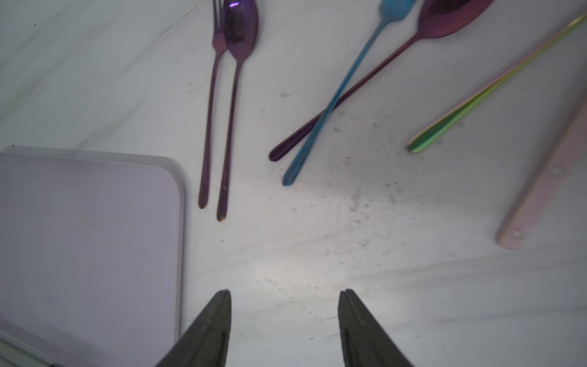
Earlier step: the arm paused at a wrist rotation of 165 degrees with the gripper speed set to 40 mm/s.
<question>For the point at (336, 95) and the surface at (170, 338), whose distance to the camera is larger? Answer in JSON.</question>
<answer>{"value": "surface at (170, 338)"}</answer>
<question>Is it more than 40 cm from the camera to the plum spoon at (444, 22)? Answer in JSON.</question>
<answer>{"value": false}</answer>
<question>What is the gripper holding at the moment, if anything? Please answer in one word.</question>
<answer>Nothing</answer>
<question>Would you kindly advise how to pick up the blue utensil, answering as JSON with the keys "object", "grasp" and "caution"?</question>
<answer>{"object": "blue utensil", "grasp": "close the fingers across the narrow handle, clear of where it crosses the other utensil", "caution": "lift it gently, as it crosses another utensil that could shift"}</answer>
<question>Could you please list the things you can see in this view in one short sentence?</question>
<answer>I can see several colourful metal utensils, a pale rounded-corner tray or board, a pink bar-shaped object and the dark gripper fingers on a marbled surface.</answer>
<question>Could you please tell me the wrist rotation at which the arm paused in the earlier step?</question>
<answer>The arm paused at a wrist rotation of 165 degrees.</answer>
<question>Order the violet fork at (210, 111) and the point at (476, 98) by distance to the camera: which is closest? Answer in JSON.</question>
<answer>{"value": "point at (476, 98)"}</answer>
